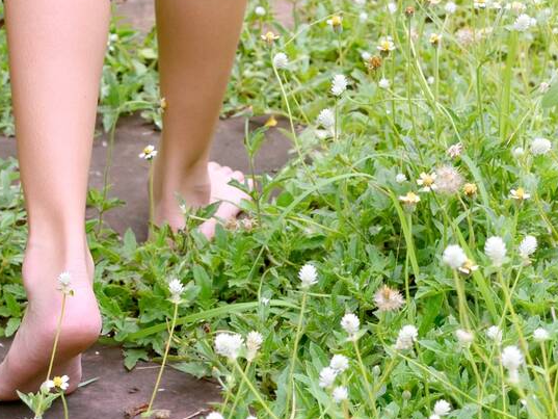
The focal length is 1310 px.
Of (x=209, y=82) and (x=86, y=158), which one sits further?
(x=209, y=82)

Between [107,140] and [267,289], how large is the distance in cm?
84

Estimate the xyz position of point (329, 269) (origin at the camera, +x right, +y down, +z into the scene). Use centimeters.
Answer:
(8, 10, 217)

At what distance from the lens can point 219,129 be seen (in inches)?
116

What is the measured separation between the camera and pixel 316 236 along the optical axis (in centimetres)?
228

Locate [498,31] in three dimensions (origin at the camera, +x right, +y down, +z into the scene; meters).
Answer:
(0.42, -0.34, 2.52)

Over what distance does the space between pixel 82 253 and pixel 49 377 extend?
0.20m

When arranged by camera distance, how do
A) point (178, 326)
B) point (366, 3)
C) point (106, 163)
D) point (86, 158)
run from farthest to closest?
1. point (366, 3)
2. point (106, 163)
3. point (178, 326)
4. point (86, 158)

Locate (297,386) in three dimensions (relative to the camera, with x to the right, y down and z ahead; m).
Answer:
(0.03, 0.26, 1.95)

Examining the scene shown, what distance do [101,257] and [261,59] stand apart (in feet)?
2.95

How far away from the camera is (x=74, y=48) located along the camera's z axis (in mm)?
1834

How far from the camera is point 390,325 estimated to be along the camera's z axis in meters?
2.03

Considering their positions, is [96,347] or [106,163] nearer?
[96,347]

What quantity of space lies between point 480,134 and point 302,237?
355 millimetres

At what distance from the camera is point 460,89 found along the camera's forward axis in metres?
2.62

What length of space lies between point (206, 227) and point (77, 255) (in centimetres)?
60

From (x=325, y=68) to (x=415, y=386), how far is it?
4.21 feet

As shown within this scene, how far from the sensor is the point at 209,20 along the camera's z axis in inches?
85.7

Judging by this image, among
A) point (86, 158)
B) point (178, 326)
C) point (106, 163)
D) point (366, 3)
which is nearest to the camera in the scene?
point (86, 158)

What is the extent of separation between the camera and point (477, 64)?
2.27m

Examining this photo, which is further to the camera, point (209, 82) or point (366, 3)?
point (366, 3)

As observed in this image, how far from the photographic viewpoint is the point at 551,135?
243cm

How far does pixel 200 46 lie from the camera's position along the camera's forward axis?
2214 millimetres
